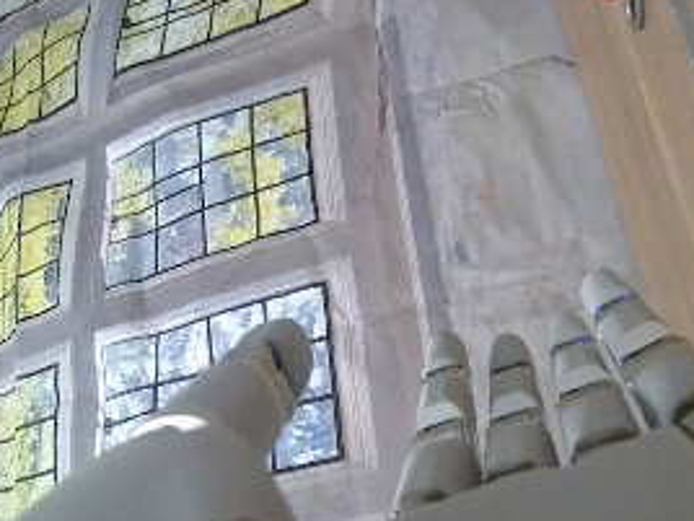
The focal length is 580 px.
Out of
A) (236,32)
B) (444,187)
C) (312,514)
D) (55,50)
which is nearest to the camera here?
(312,514)

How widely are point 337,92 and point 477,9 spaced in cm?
17.6

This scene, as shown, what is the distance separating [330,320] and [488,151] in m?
0.23

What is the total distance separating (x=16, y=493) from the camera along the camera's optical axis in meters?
0.67

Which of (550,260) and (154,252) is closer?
(550,260)

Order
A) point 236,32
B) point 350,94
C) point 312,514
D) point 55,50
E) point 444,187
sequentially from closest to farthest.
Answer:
point 312,514
point 444,187
point 350,94
point 236,32
point 55,50

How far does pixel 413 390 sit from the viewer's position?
20.59 inches

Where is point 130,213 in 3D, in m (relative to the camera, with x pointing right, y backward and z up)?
(-0.249, -0.735, 0.046)

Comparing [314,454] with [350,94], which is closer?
[314,454]

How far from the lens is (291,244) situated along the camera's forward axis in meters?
0.62

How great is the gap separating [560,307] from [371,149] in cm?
25.5

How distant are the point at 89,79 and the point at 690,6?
2.528 ft

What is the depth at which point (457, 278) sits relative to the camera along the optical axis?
21.68 inches

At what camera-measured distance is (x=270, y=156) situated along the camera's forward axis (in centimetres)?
67.6

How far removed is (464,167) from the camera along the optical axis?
59.3 cm

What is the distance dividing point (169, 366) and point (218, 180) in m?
0.20

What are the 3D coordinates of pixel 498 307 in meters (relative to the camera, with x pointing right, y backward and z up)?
(0.145, -0.528, -0.041)

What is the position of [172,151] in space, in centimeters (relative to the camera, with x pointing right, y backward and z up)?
(-20.1, -73.9, 11.5)

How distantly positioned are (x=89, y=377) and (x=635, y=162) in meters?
0.59

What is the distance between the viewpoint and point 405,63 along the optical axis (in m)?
0.66

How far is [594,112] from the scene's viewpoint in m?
0.54

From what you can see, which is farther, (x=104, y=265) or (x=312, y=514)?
(x=104, y=265)

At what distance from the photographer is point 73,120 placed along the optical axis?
840mm
